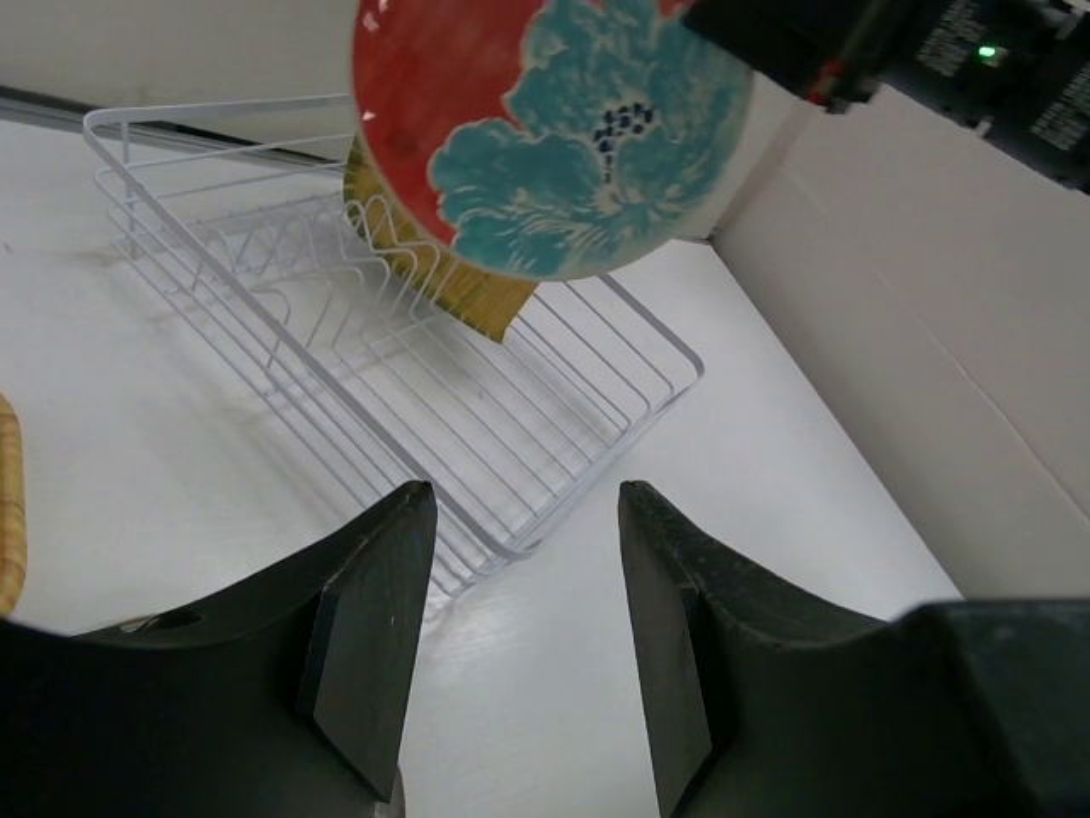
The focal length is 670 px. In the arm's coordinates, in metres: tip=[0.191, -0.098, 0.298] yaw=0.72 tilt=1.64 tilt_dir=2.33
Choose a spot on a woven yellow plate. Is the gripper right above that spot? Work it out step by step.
Woven yellow plate: pixel (12, 512)
Where the gripper would land: (283, 798)
Offset right in the picture ≈ -0.173 m
Offset up in the picture ≈ 0.112 m
Picture right, in the arm's axes = (cos(yaw), sin(yaw)) = (cos(0.72), sin(0.72)) = (0.752, 0.659)
Picture up, in the arm's axes = (-sin(yaw), cos(yaw)) = (-0.659, 0.752)
Move = offset right * picture right + offset up * picture up = -0.173 * (0.752, 0.659) + 0.112 * (-0.659, 0.752) = (-0.204, -0.030) m
Goal = tip + move = (0.191, -0.098) + (-0.204, -0.030) = (-0.013, -0.128) m
Distance to move = sqrt((-0.204)^2 + (-0.030)^2) = 0.206 m
Lined up (within 0.02 m)? 0.206 >= 0.02, so no
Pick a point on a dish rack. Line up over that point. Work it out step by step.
Dish rack: pixel (395, 396)
Where the gripper would land: (283, 798)
Offset right in the picture ≈ 0.011 m
Offset up in the picture ≈ 0.295 m
Picture right, in the arm's axes = (cos(yaw), sin(yaw)) = (cos(0.72), sin(0.72)) = (0.752, 0.659)
Picture up, in the arm's axes = (-sin(yaw), cos(yaw)) = (-0.659, 0.752)
Move = offset right * picture right + offset up * picture up = 0.011 * (0.752, 0.659) + 0.295 * (-0.659, 0.752) = (-0.186, 0.229) m
Goal = tip + move = (0.191, -0.098) + (-0.186, 0.229) = (0.005, 0.131) m
Distance to move = sqrt((-0.186)^2 + 0.229^2) = 0.295 m
Already lined up (within 0.02 m)? 0.295 >= 0.02, so no
